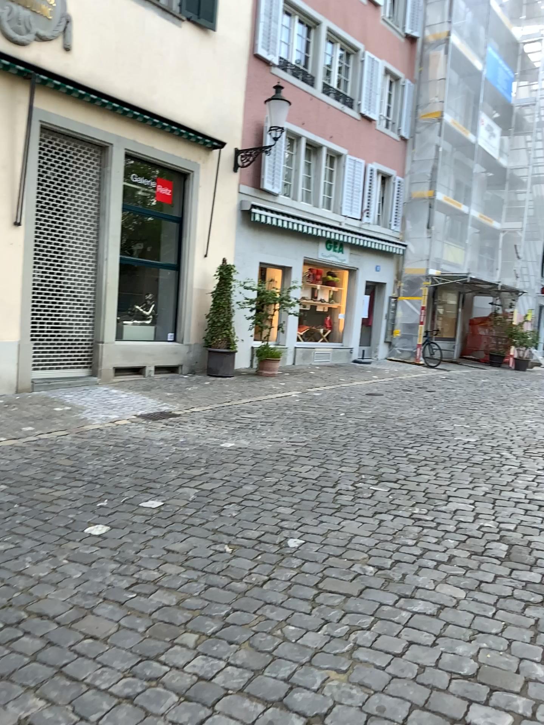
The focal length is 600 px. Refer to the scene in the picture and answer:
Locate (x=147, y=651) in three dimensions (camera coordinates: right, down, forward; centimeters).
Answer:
(-50, 115, 240)

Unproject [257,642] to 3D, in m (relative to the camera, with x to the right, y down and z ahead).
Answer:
(-0.06, 1.14, 2.45)

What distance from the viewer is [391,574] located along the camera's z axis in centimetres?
307

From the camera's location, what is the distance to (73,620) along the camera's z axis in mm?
2652

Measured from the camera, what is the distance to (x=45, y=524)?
3854 mm

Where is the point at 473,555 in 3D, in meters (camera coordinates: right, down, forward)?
(1.10, 1.07, 3.33)

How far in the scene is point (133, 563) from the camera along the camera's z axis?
3234 millimetres

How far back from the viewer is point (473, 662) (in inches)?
91.5

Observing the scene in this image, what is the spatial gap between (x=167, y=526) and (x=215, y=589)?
943mm

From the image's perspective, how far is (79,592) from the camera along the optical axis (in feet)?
9.57

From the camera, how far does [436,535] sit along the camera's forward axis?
11.9ft

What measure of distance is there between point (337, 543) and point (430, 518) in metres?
0.79

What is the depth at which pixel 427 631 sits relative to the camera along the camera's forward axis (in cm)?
253

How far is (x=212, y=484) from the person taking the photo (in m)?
4.72
